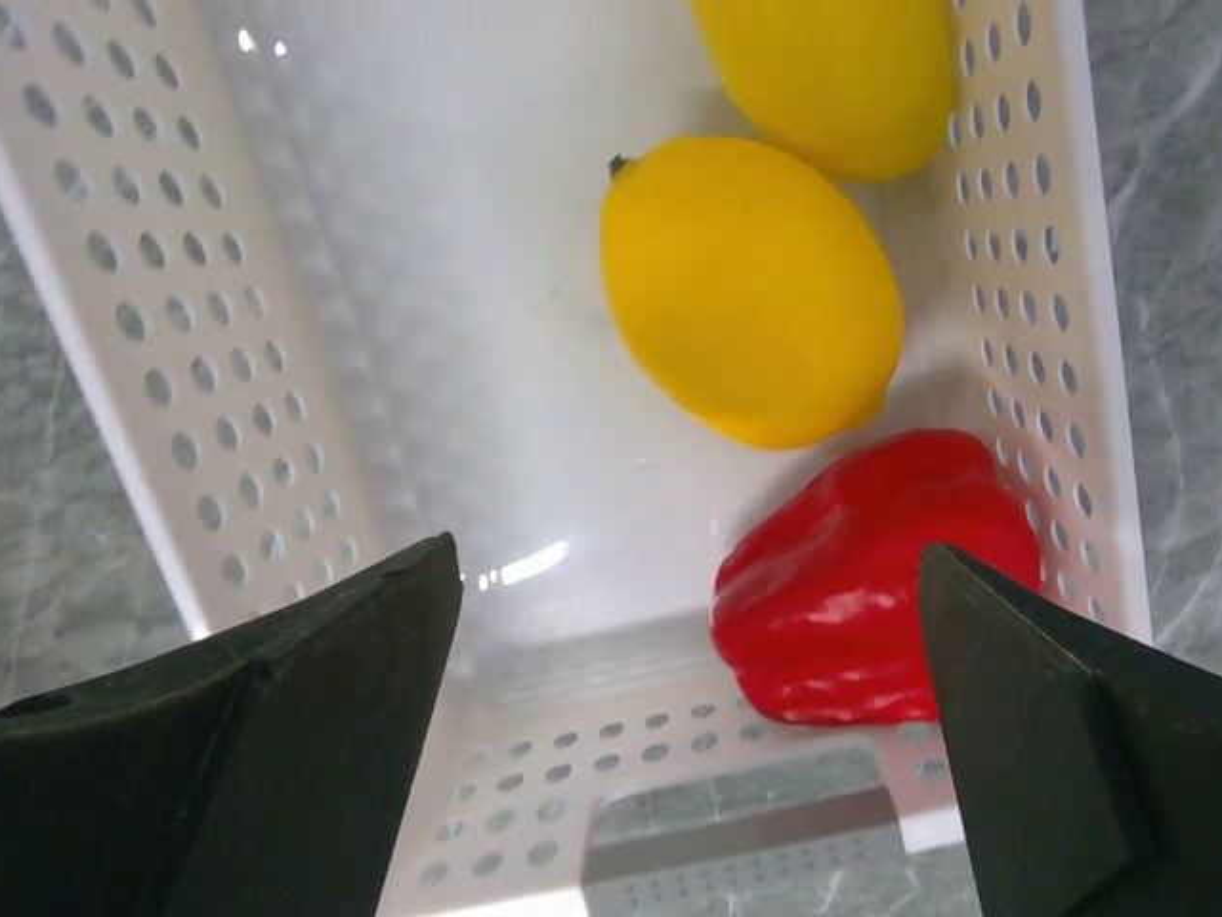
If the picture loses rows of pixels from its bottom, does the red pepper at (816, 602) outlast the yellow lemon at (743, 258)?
no

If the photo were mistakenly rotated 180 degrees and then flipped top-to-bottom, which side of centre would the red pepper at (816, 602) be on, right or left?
left

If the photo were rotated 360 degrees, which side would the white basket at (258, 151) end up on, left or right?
left

